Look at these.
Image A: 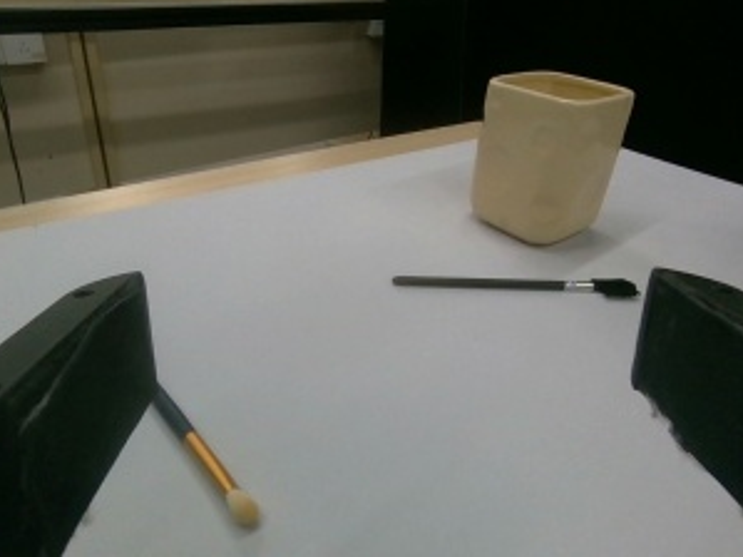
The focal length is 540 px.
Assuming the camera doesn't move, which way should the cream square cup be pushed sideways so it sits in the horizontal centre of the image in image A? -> Left
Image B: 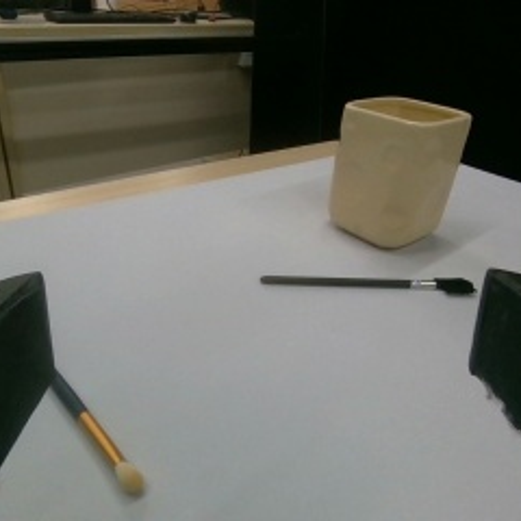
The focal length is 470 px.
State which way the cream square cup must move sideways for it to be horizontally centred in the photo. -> Left
